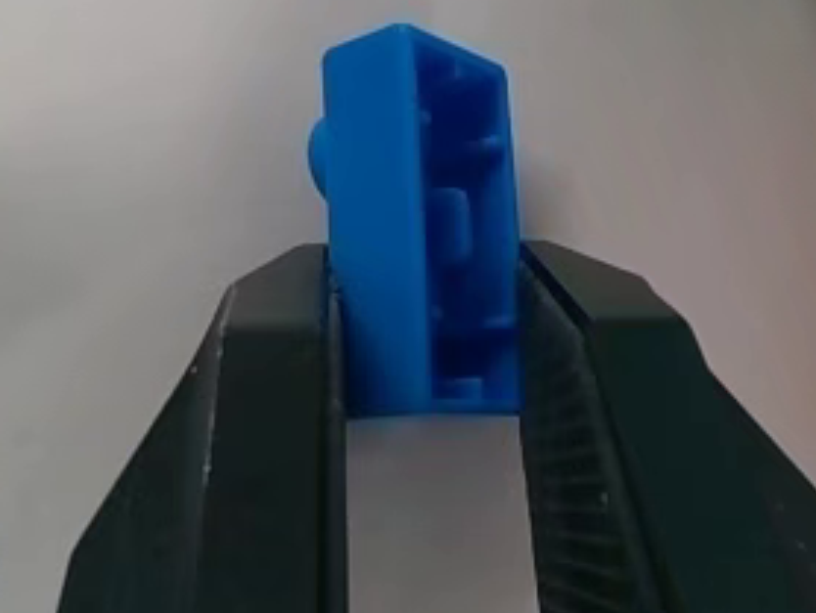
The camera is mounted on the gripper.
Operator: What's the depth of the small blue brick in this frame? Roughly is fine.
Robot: The small blue brick sits about 95 mm away.
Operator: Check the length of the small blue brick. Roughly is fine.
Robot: About 31 mm, I think.
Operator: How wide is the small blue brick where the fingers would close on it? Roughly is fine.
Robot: Looks like 16 mm.
